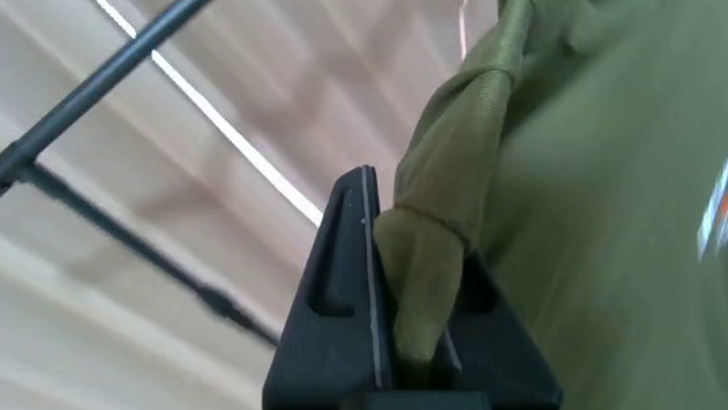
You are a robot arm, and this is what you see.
> What's the 3D distance the spot at x=158, y=220 to the spot at x=361, y=39? Tell me briefly.
roughly 47.6 cm
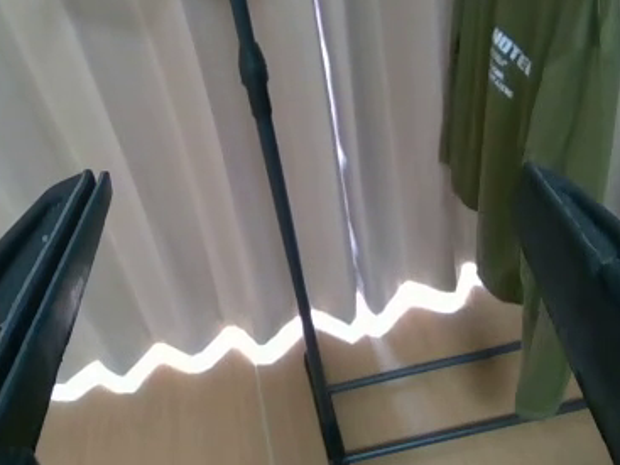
> What's the 3D distance the spot at x=406, y=264 to the spot at x=458, y=339? Tell me briefly.
roughly 23.4 cm
